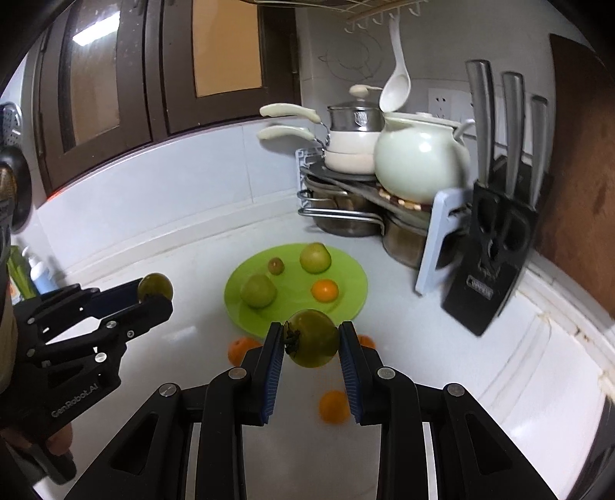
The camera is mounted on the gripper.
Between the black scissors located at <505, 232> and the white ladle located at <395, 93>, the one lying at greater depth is the white ladle.
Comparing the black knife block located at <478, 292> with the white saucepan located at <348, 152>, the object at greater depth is the white saucepan.
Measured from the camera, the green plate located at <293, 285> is 15 inches away.
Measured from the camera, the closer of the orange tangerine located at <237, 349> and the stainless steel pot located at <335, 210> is the orange tangerine.
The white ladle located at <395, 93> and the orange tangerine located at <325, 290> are 15 inches apart.
